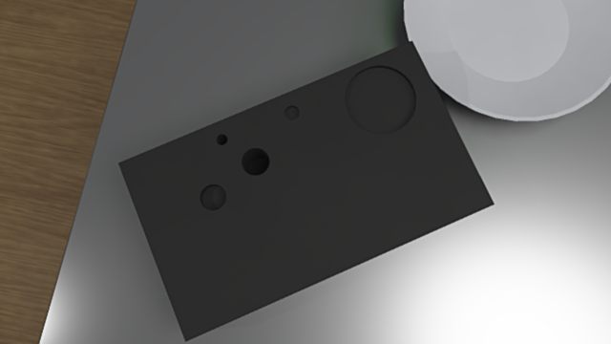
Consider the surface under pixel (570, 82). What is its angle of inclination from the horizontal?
32°
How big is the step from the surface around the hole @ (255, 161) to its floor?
1.3 inches
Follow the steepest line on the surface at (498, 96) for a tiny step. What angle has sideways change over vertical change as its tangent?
59°
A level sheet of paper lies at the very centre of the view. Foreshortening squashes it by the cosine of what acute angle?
10°
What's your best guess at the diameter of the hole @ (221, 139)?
0.3 inches
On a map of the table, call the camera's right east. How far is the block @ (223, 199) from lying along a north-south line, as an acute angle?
69°
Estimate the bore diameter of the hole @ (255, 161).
0.7 inches
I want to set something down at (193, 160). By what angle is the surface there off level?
0°
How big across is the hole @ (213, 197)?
0.7 inches
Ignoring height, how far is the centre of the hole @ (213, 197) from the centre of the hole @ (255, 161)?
1.4 inches
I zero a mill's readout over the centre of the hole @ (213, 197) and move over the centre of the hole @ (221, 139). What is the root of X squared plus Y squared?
1.5 inches
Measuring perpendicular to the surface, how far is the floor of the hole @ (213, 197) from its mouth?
0.3 inches
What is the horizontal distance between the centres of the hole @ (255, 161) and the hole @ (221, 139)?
1.1 inches
